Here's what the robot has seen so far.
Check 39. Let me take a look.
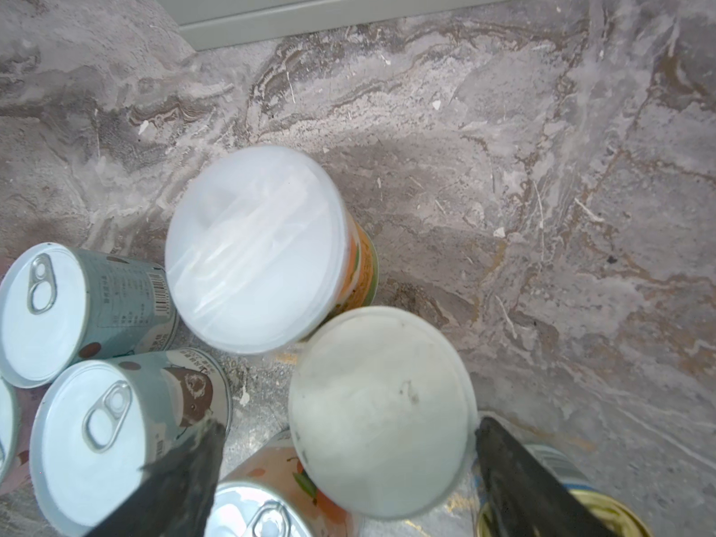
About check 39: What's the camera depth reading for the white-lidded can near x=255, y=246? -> From the lens, the white-lidded can near x=255, y=246 is about 10.7 cm away.
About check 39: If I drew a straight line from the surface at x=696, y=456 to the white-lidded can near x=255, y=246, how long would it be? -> The 3D distance between the surface at x=696, y=456 and the white-lidded can near x=255, y=246 comes to 21.2 cm.
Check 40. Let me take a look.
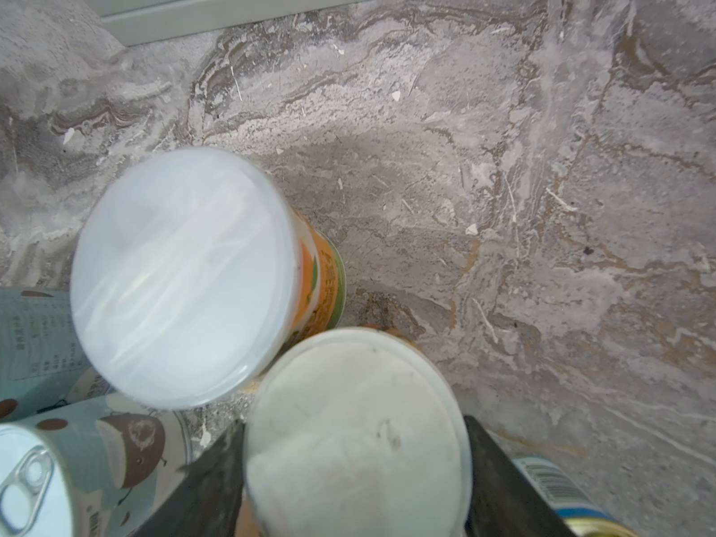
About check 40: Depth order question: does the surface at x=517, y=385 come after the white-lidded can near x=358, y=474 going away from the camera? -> yes
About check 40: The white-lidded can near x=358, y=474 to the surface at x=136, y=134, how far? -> The straight-line distance between the white-lidded can near x=358, y=474 and the surface at x=136, y=134 is 24.2 cm.
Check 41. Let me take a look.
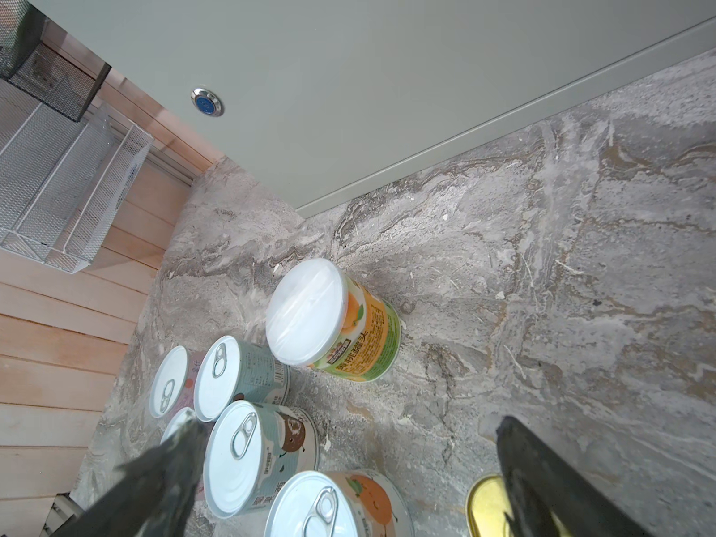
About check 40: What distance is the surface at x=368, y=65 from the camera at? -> Looking through the camera, the surface at x=368, y=65 is about 18.1 cm away.
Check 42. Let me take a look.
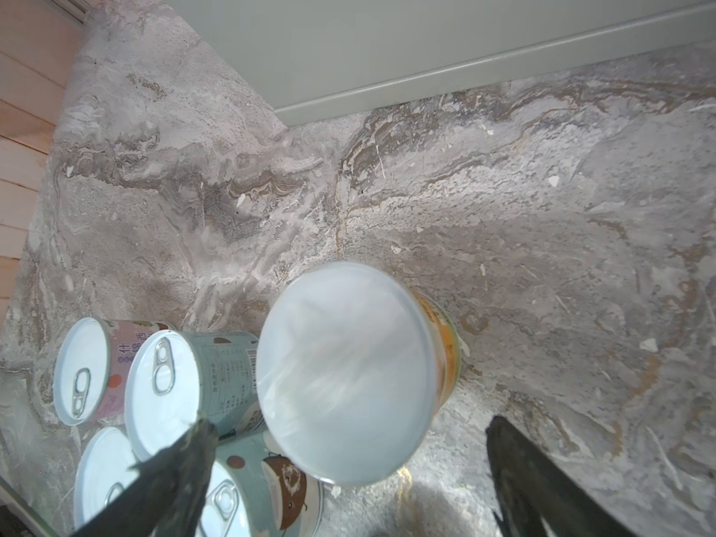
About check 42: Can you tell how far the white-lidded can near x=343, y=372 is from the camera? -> Along the camera's viewing axis, the white-lidded can near x=343, y=372 is 10.9 cm out.
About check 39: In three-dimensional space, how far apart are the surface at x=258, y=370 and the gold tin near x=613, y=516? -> Straight-line distance, the surface at x=258, y=370 to the gold tin near x=613, y=516: 17.6 cm.
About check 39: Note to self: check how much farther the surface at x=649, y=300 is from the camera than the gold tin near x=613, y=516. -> The front-to-back separation from the gold tin near x=613, y=516 back to the surface at x=649, y=300 is 4.9 cm.
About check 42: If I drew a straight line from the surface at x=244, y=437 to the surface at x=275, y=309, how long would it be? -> Measured in 3D, the distance from the surface at x=244, y=437 to the surface at x=275, y=309 is 11.0 cm.
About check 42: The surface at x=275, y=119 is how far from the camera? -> The surface at x=275, y=119 sits 27.0 cm from the camera.
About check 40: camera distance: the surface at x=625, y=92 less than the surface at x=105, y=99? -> yes
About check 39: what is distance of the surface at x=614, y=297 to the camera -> Relative to the camera, the surface at x=614, y=297 sits at a depth of 15.7 cm.
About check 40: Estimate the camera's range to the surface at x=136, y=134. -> As far as I can tell, the surface at x=136, y=134 is 20.3 cm from the camera.
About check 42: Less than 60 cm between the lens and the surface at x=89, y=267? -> yes
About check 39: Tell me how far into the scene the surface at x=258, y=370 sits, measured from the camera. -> The distance from the camera to the surface at x=258, y=370 is 19.4 cm.
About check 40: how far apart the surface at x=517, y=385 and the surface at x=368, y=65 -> The real-world distance between the surface at x=517, y=385 and the surface at x=368, y=65 is approximately 18.7 cm.
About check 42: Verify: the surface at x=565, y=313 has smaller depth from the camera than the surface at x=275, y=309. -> no
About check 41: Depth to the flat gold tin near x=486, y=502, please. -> The flat gold tin near x=486, y=502 lies at roughly 14.5 cm from the camera.
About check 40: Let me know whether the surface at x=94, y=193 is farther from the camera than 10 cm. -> yes
